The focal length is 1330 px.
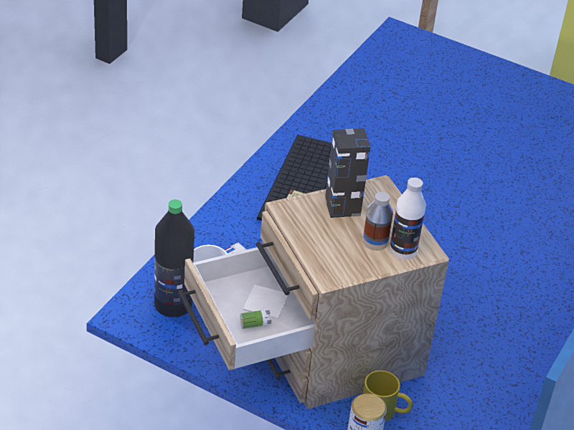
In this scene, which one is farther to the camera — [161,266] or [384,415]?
[161,266]

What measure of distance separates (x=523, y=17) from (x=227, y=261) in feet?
10.350

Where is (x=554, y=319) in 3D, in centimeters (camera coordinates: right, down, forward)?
(63.5, 24.8, 315.9)

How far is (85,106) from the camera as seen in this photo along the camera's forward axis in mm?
5001

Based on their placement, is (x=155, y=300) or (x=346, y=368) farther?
(x=155, y=300)

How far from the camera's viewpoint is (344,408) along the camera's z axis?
2907 millimetres

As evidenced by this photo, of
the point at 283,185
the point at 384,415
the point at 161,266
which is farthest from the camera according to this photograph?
the point at 283,185

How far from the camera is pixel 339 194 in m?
2.793

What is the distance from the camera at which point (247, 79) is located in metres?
5.204

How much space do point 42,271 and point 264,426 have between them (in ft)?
3.098

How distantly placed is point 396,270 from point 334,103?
109.9cm

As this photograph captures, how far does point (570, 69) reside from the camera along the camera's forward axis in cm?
445.8

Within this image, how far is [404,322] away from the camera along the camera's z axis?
9.309 ft

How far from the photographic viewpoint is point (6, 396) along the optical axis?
3931mm

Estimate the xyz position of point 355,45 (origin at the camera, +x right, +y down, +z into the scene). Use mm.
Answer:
(280, -693, 5431)

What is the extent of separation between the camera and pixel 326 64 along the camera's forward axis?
5.314 metres

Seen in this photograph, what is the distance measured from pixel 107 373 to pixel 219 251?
104.7 cm

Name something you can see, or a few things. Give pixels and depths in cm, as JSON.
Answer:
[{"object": "mug", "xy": [387, 391], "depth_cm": 291.9}, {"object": "tile", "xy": [265, 300], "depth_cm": 287.1}]
